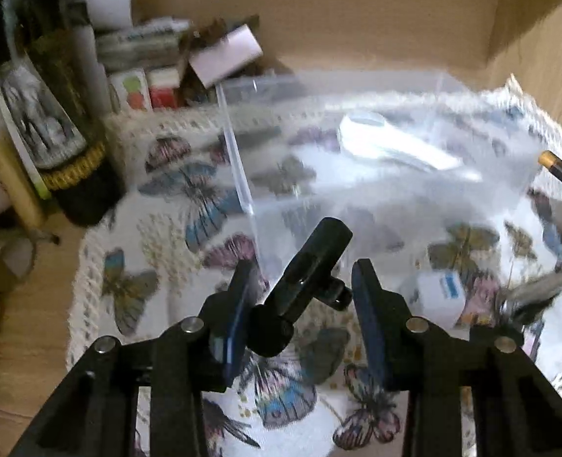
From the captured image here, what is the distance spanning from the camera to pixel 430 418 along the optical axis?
0.046m

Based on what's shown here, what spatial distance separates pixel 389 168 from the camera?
27.0 cm

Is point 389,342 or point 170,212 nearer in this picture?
point 389,342

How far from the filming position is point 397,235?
0.652 ft

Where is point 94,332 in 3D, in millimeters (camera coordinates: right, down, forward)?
(-122, 71, 162)

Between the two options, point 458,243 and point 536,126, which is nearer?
point 458,243

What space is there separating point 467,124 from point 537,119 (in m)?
0.213

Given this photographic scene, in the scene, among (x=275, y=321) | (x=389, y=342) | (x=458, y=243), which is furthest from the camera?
(x=458, y=243)

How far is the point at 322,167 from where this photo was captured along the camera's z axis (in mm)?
273

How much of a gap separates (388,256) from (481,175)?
90 mm

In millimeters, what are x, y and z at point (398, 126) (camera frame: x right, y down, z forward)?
(140, -121, 326)

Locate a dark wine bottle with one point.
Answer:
(45,96)

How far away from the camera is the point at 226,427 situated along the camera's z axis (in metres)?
0.134

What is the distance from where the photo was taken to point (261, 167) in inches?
10.73

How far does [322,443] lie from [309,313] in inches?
3.20

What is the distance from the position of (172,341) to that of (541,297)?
234mm

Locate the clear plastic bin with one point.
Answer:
[355, 150]

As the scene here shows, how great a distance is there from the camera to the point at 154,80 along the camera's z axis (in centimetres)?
23.6

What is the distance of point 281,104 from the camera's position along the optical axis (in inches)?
11.15

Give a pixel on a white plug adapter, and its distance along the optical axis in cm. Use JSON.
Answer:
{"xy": [438, 292], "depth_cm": 14.8}
